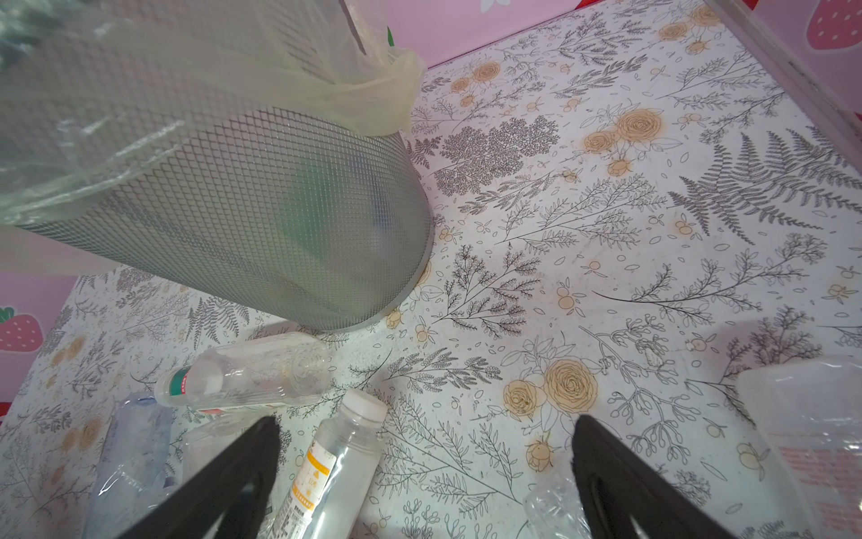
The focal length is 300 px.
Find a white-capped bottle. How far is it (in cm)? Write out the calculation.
Position in the image: (327, 492)
Opposite edges: (305, 459), (368, 489)
Size in the image = √((368 − 305)² + (489 − 459)²) = 70 px
Actual size ≈ 5.5 cm
Distance = focal length × actual size ÷ size in the image = 300 × 5.5 ÷ 70 = 23.6 cm
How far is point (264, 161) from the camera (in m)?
0.157
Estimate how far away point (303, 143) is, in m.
0.166
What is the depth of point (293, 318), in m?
0.293
